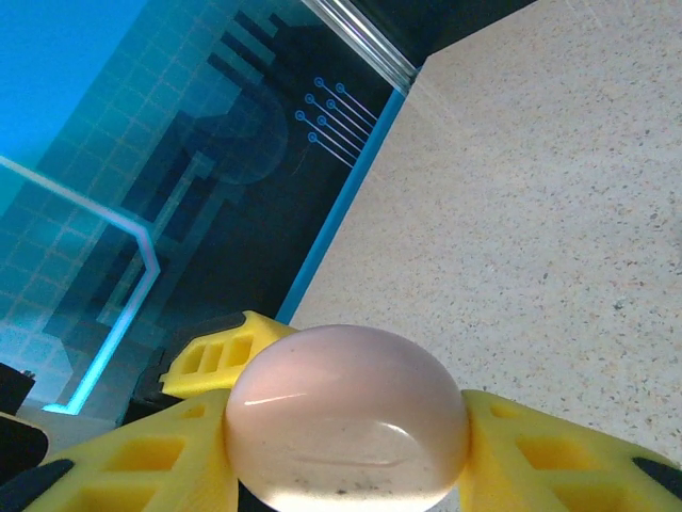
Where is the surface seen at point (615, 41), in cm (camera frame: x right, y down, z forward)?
(27.4, -22.0, 41.4)

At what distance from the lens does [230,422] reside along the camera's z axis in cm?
7.8

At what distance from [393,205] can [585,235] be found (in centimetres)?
29.3

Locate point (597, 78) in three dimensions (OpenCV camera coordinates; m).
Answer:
(0.252, -0.180, 0.408)

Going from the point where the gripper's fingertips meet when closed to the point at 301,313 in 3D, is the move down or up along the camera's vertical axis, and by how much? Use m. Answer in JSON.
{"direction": "down", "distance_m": 0.047}

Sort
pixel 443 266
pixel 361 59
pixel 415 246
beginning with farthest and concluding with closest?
1. pixel 361 59
2. pixel 415 246
3. pixel 443 266

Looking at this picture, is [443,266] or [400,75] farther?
[400,75]

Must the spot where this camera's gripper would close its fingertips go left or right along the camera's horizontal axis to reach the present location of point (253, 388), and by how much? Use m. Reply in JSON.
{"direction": "left", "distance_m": 0.018}

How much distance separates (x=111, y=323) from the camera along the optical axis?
0.618 meters

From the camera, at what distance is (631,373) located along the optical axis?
26.1 centimetres

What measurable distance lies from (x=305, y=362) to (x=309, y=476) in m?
0.021

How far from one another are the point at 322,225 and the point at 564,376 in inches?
21.35

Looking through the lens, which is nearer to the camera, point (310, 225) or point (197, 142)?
point (197, 142)

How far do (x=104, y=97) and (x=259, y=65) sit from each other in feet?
0.805

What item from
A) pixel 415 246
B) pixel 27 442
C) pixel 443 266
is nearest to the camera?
pixel 27 442

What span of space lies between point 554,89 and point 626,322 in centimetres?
28.7

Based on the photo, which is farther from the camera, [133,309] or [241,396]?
[133,309]

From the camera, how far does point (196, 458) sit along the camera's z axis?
0.212 ft

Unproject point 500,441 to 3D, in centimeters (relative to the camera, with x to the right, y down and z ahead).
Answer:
(2.6, 3.0, 6.8)

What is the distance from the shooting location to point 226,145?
0.682 metres

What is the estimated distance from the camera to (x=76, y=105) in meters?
0.578

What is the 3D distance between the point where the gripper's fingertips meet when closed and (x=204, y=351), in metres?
0.068

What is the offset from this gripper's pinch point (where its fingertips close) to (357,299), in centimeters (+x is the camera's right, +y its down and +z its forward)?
(1.8, 1.6, 45.3)

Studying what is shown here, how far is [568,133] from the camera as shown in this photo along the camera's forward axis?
0.402m

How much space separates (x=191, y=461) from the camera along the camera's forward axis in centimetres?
6.4

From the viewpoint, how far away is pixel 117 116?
0.604m

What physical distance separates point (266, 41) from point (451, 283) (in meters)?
0.535
